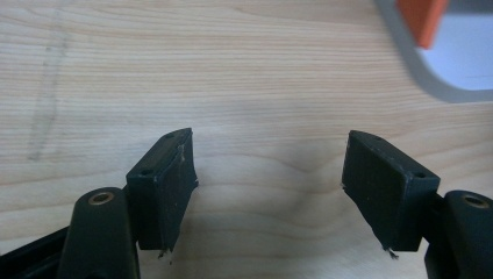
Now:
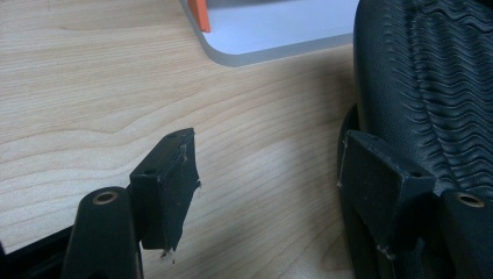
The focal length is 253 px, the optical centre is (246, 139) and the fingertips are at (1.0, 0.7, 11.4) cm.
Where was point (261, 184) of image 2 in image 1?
out of view
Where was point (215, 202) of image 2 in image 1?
out of view
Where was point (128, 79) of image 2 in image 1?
[319, 95]
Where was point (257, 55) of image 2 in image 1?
[485, 93]
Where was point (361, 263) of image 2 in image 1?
out of view
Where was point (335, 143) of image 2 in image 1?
out of view
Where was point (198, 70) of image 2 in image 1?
[403, 99]
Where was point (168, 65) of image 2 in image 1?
[365, 84]
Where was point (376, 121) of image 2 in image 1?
out of view
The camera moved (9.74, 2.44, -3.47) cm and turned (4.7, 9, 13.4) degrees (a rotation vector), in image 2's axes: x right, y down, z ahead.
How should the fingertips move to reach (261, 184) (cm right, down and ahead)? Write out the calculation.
Match in image 1: out of view, so can't triangulate
Estimated depth ≈ 15.2 cm
Right of the camera = (x − centre x) × depth ÷ focal length = (261 − 246) × 15.2 ÷ 253 = 0.9 cm
Down from the camera = (y − centre y) × depth ÷ focal length = (184 − 139) × 15.2 ÷ 253 = 2.7 cm
Offset = (right, down, depth) − fingertips = (0.9, 2.7, 15.2) − (1.0, 0.7, 11.4) = (-0.1, 2.0, 3.8) cm
If I closed now, would that point be between the fingertips? no
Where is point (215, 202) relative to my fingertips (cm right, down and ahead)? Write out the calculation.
Match in image 1: out of view, so can't triangulate
Estimated depth ≈ 14.2 cm
Right of the camera = (x − centre x) × depth ÷ focal length = (215 − 246) × 14.2 ÷ 253 = -1.7 cm
Down from the camera = (y − centre y) × depth ÷ focal length = (202 − 139) × 14.2 ÷ 253 = 3.5 cm
Offset = (right, down, depth) − fingertips = (-1.7, 3.5, 14.2) − (1.0, 0.7, 11.4) = (-2.7, 2.8, 2.8) cm
If I closed now, would that point be between the fingertips? no
